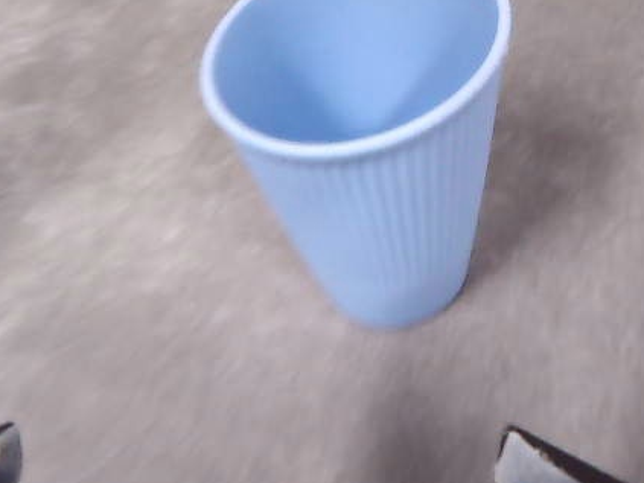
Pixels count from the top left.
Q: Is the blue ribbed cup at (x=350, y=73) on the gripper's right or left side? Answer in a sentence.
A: The side of the gripper that the blue ribbed cup at (x=350, y=73) is on is the right.
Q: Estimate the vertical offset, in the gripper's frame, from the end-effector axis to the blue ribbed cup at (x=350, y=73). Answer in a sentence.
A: The up/down move of the end effector in its own frame that lines it up with the blue ribbed cup at (x=350, y=73) is 6.3 centimetres up.
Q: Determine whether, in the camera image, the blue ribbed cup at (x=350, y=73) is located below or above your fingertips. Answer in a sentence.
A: In the camera image, the blue ribbed cup at (x=350, y=73) is above the fingertips.
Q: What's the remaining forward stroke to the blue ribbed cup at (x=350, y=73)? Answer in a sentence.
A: To be level with the blue ribbed cup at (x=350, y=73), the gripper must still advance 12.6 centimetres.
